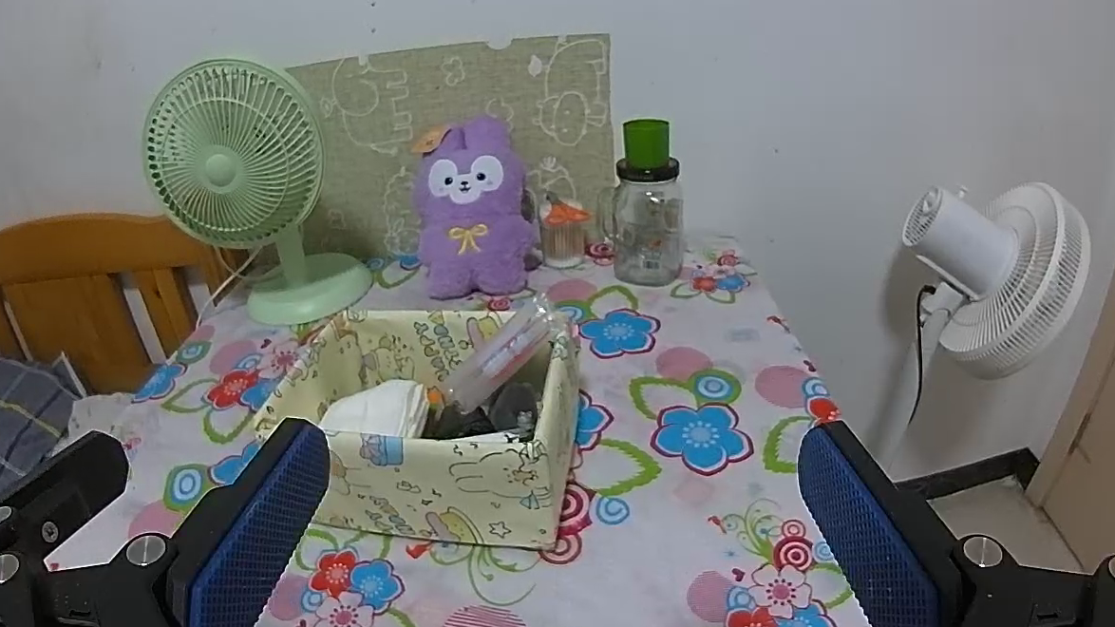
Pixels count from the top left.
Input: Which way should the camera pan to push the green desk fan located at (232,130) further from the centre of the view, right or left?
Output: right
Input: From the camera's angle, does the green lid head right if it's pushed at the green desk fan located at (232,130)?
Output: no
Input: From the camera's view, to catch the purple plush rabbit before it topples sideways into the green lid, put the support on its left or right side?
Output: right
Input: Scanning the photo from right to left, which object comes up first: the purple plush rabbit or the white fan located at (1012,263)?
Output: the white fan
